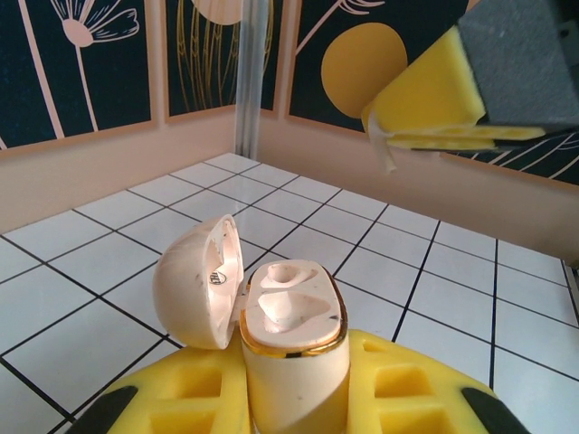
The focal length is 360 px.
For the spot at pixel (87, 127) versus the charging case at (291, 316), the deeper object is the spot at pixel (87, 127).
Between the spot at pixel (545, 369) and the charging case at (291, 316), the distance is 17.0 inches.
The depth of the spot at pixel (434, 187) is 28.3 inches.
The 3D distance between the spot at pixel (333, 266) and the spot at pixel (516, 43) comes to 15.9 inches.
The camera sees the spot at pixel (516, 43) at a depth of 4.8 inches.
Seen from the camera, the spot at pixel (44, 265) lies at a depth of 17.0 inches.
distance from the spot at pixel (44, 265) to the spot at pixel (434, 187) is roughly 26.3 inches
